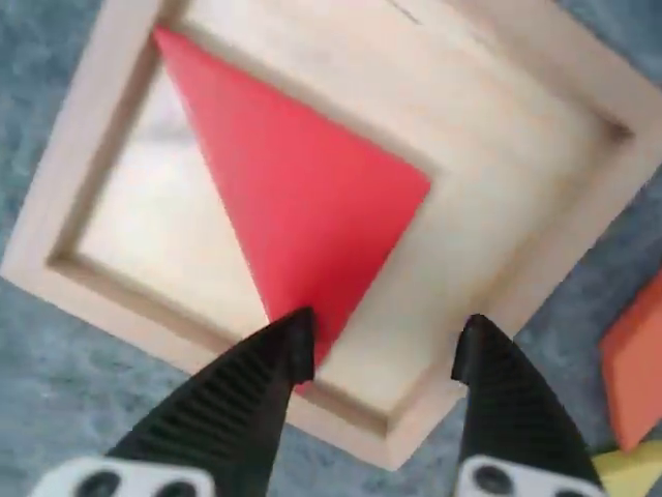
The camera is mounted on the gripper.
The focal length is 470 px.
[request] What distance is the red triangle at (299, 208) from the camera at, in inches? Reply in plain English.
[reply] The estimated depth of the red triangle at (299, 208) from the camera is 4.6 inches.
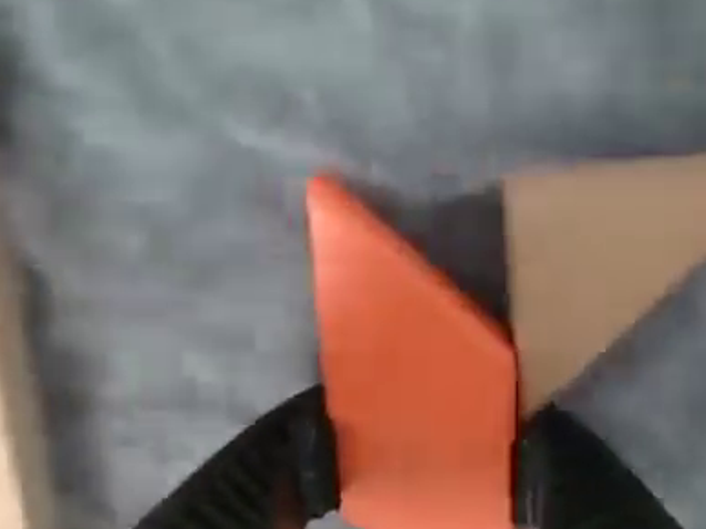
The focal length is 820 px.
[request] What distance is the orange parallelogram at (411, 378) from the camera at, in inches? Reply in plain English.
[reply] The estimated depth of the orange parallelogram at (411, 378) from the camera is 4.2 inches.
